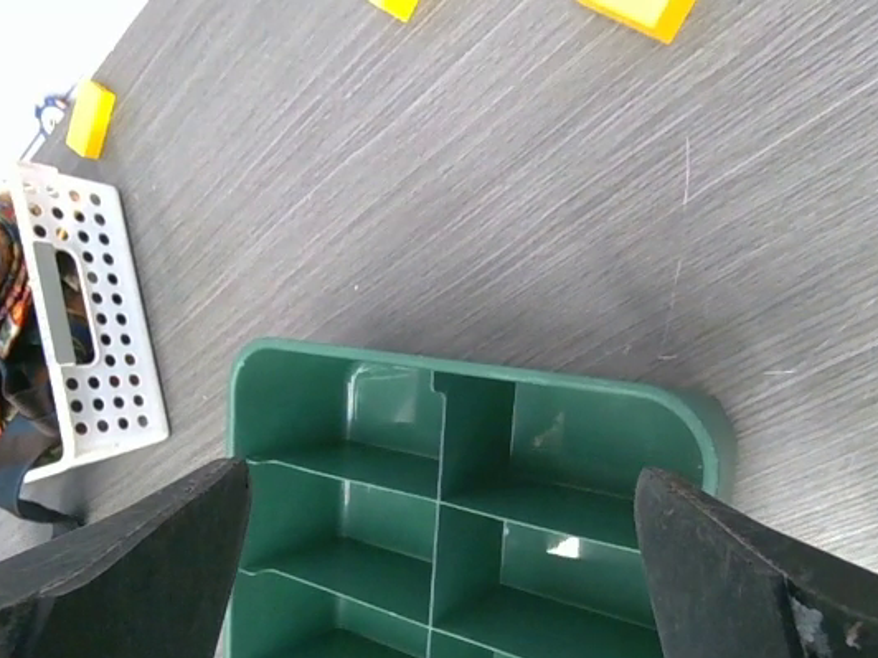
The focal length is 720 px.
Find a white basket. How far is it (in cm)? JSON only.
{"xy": [109, 403], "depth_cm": 47.6}
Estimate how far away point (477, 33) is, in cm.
36.0
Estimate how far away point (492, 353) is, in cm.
37.2
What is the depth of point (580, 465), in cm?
35.1
